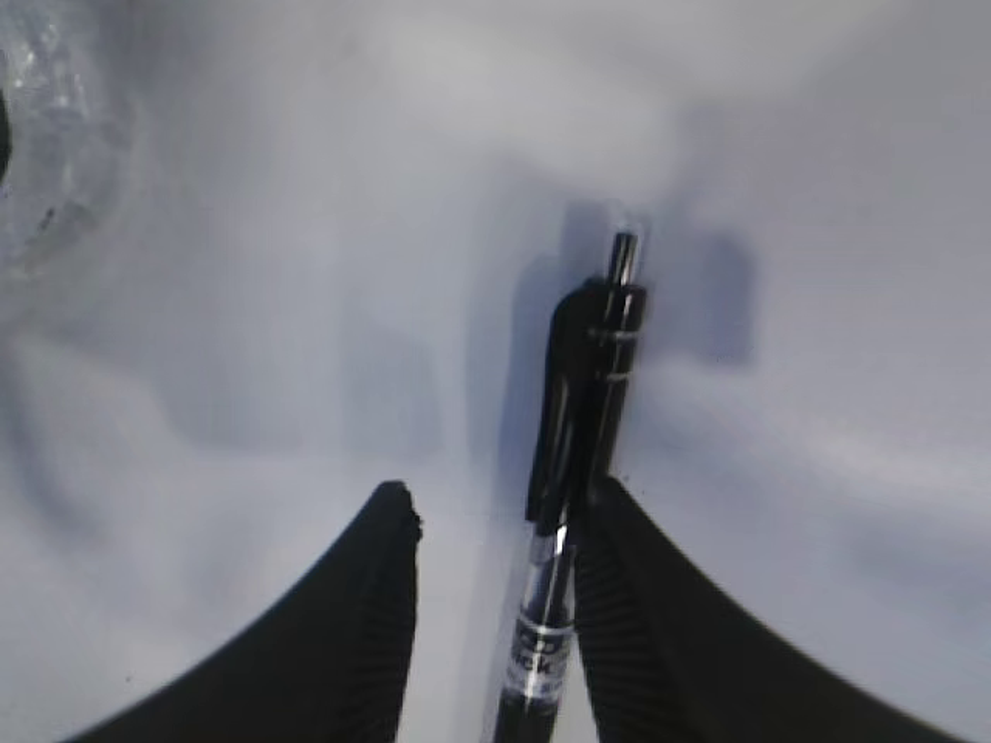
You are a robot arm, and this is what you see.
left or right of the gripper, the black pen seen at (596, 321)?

right

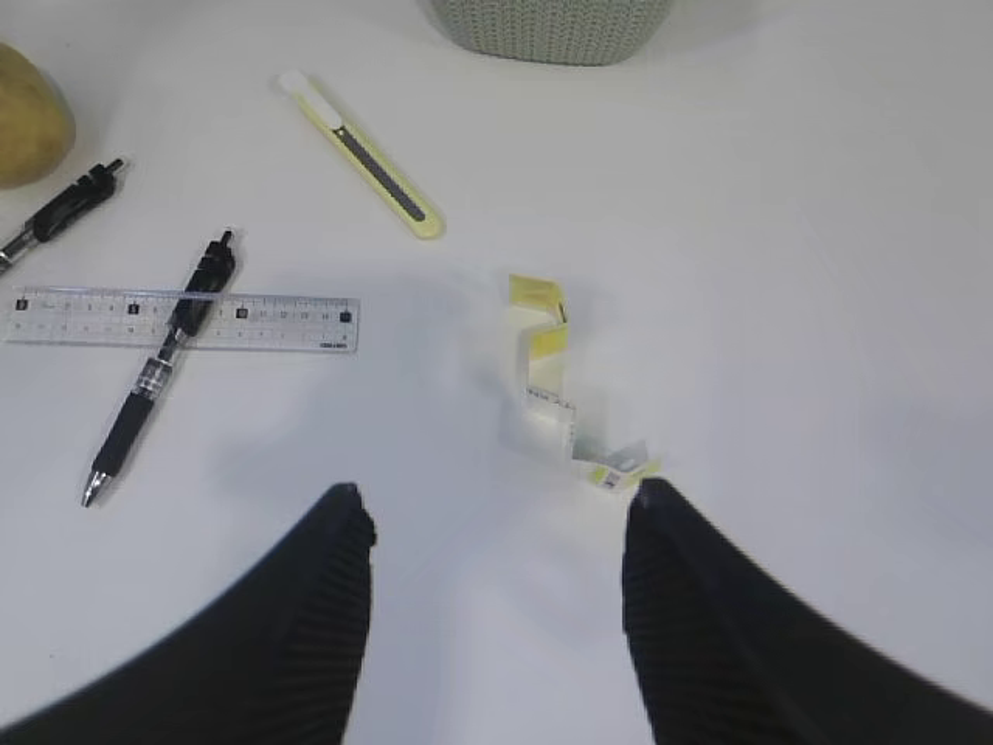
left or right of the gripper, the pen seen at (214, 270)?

left

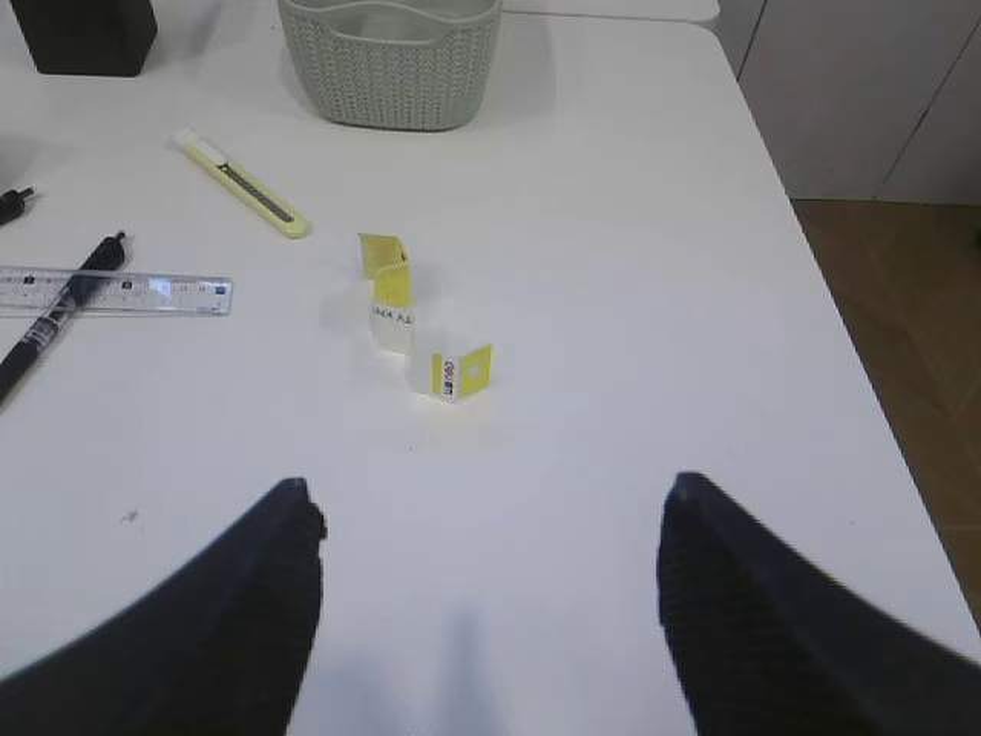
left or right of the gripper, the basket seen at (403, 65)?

left

